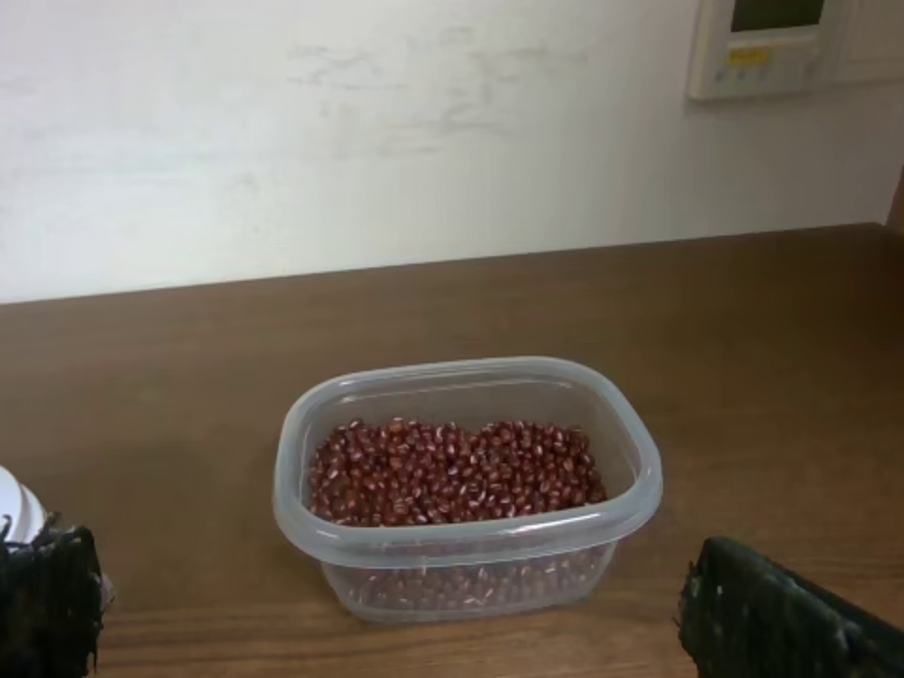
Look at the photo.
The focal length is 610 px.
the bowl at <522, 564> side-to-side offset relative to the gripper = 4.8 centimetres to the right
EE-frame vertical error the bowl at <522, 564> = 11.2 centimetres down
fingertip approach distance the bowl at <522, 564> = 11.3 centimetres
